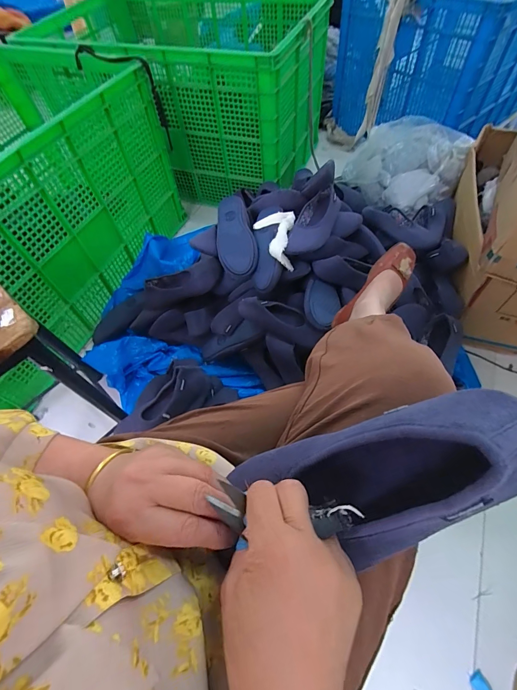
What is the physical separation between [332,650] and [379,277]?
62.9 centimetres

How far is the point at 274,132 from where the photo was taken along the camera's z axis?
1.072m

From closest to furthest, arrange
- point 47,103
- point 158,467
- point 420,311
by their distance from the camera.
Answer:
point 158,467 < point 420,311 < point 47,103

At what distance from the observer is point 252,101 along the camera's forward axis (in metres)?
1.028

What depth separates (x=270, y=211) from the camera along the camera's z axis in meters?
0.869

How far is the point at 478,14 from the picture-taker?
1123mm

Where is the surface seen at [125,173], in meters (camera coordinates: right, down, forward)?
(-0.432, -0.557, 1.033)

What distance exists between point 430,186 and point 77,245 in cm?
119.9

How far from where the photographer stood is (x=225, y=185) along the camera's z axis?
53.55 inches

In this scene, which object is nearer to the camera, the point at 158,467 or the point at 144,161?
the point at 158,467

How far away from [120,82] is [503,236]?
1.088 metres

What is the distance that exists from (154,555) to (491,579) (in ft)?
2.694

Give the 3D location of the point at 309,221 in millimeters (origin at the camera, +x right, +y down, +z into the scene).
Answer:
(145, -349, 898)

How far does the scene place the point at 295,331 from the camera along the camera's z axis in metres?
0.800

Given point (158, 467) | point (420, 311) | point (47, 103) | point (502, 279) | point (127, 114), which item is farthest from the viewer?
point (47, 103)

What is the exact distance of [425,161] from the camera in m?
1.158

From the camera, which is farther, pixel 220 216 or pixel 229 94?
pixel 229 94

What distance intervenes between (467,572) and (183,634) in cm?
78.6

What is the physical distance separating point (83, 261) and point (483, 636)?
134.2cm

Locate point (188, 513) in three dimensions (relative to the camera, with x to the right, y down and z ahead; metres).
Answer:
(-0.049, 0.117, 0.220)

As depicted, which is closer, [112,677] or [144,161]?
[112,677]

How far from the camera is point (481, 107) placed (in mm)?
1357

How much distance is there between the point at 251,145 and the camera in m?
1.163
